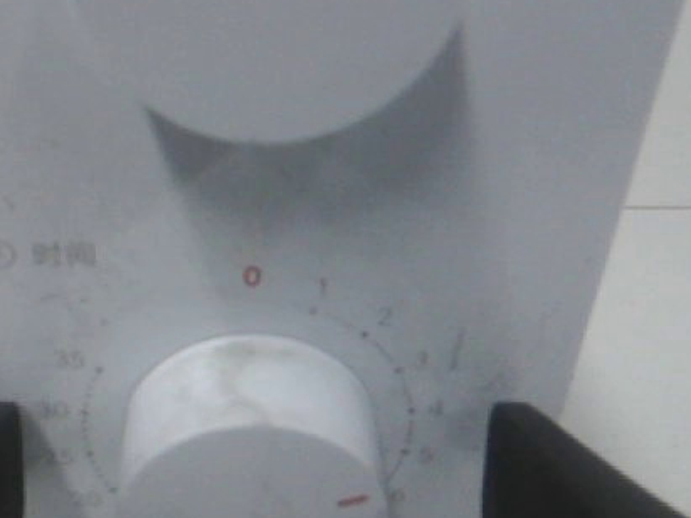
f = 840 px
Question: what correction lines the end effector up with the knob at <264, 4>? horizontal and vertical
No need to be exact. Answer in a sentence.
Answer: Slide 0.00 m to the right and 0.06 m up.

